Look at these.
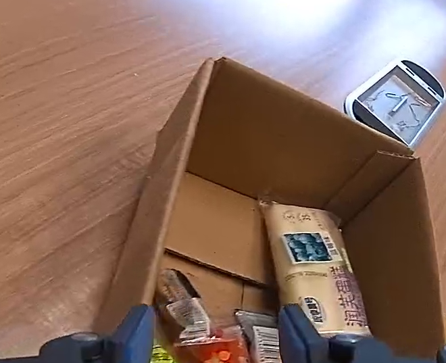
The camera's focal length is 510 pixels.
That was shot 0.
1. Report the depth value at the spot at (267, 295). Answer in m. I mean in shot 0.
0.328 m
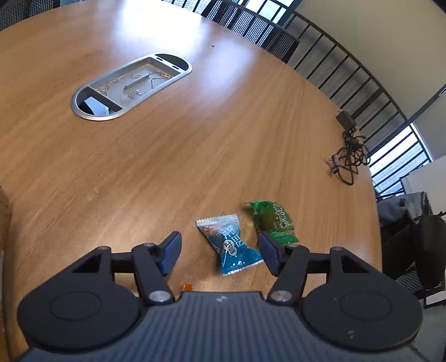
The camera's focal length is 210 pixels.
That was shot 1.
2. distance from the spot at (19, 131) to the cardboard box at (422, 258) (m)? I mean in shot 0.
0.282 m
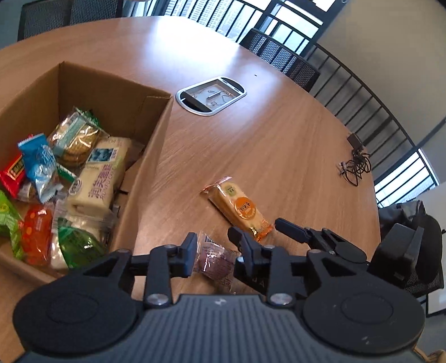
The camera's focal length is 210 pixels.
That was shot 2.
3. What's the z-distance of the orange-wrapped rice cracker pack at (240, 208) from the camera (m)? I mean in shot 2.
0.267 m
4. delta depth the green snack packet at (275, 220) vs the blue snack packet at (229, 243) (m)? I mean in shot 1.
0.035 m
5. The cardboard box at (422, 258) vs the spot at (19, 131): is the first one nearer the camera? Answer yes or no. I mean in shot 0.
Yes
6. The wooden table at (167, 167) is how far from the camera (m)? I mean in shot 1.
0.226 m
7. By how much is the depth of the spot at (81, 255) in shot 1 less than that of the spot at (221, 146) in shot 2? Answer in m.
0.223 m
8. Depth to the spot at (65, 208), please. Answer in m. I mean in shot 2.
0.155 m
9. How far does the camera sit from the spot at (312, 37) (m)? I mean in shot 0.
0.591 m
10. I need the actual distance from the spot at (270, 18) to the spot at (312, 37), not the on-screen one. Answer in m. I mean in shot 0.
0.057 m
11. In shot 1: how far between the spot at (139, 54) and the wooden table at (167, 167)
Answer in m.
0.265 m
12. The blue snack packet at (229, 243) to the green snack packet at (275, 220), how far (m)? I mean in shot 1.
0.063 m
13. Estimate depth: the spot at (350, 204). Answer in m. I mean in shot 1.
0.370 m
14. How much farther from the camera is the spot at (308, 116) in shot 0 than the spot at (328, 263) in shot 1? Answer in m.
0.229 m
